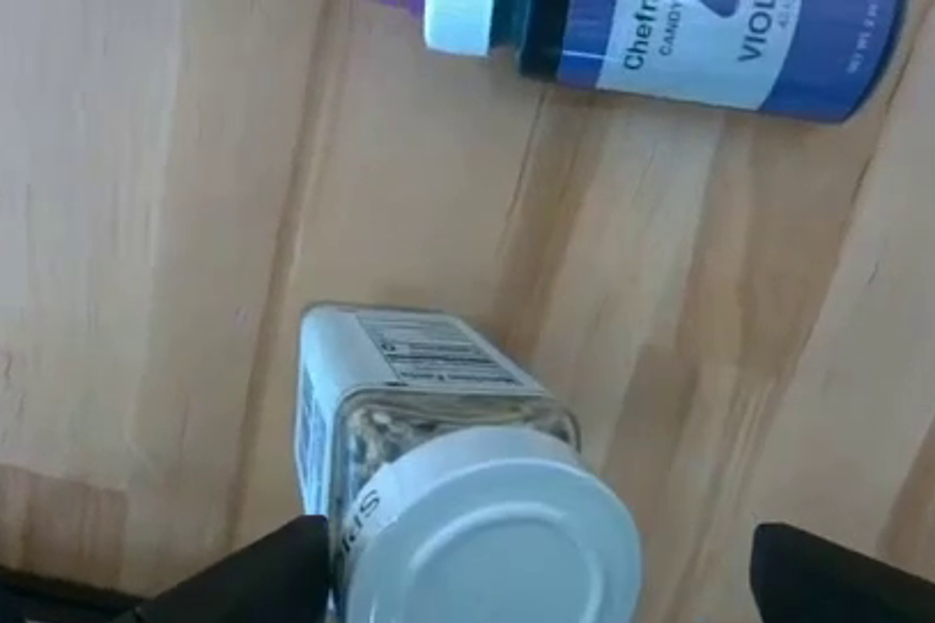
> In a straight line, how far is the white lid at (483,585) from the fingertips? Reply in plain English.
From the end effector fingertips to the white lid at (483,585) it is 0.7 in.
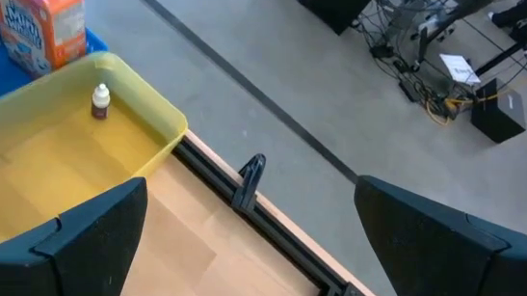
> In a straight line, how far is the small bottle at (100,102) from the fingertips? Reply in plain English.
From the end effector fingertips to the small bottle at (100,102) it is 10.6 in.
